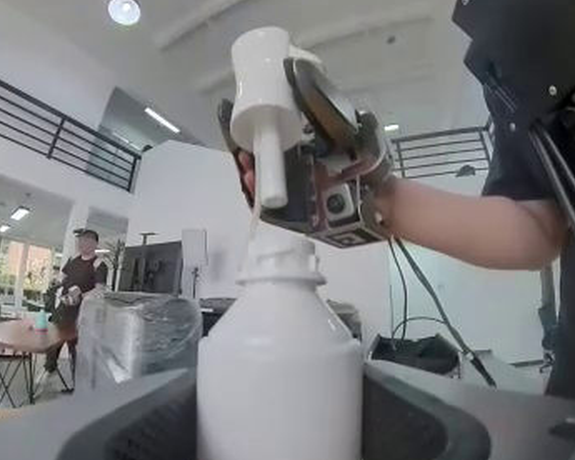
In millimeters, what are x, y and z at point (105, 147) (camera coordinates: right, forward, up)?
(-4047, 4738, 1901)

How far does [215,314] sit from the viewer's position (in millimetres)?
2107

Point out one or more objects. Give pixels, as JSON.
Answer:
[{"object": "spray bottle", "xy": [279, 435]}]

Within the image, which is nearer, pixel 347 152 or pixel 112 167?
pixel 347 152

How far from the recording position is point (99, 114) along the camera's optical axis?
14.724ft

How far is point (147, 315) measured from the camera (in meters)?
1.343

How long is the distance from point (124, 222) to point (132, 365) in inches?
191.76

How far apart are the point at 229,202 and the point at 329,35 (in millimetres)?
4695

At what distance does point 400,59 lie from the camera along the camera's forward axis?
544.7cm

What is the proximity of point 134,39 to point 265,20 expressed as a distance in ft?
10.773

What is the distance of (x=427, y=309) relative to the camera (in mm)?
4054

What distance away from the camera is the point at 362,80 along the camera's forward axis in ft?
20.987

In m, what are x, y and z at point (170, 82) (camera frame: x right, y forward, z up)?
(-3.195, 6.056, 4.157)

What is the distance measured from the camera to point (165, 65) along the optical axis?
19.019 feet

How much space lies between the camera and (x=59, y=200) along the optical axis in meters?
3.787

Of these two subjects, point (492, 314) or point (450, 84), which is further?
point (450, 84)

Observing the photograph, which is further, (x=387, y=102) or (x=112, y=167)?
(x=387, y=102)

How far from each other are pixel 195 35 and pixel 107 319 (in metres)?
6.722
